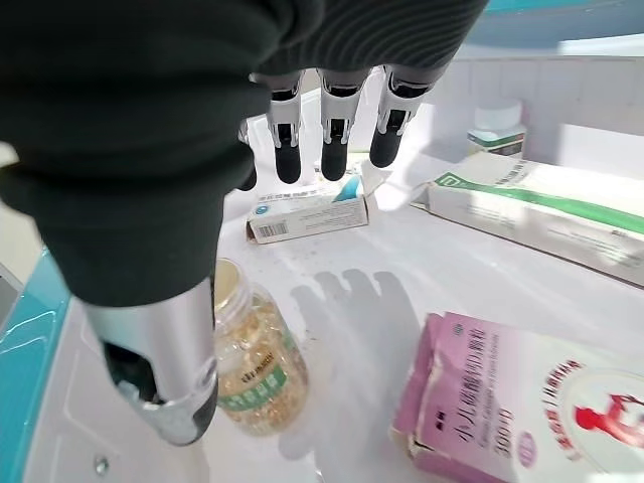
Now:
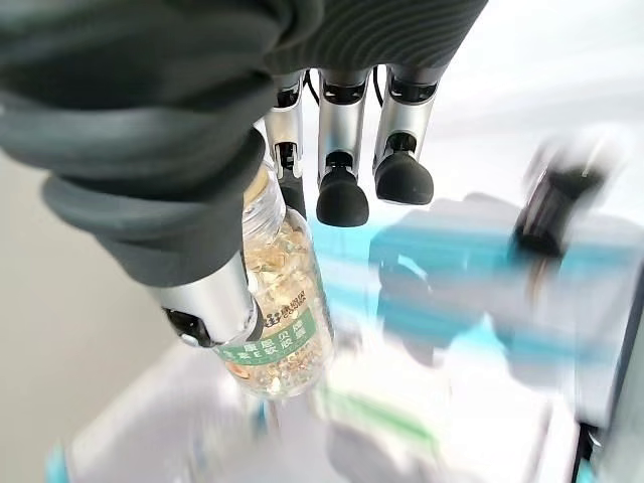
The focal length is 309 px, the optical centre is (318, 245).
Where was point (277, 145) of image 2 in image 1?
moved
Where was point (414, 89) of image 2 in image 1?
on the gripper
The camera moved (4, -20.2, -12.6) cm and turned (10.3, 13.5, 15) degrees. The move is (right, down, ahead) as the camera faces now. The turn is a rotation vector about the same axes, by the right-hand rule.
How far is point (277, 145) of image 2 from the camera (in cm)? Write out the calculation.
Same point in image 1: it moved, so can't triangulate
Estimated depth ≈ 13.2 cm
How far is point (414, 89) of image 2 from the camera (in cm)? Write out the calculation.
Same point in image 1: it moves with the camera, so can't triangulate
Estimated depth ≈ 10.7 cm
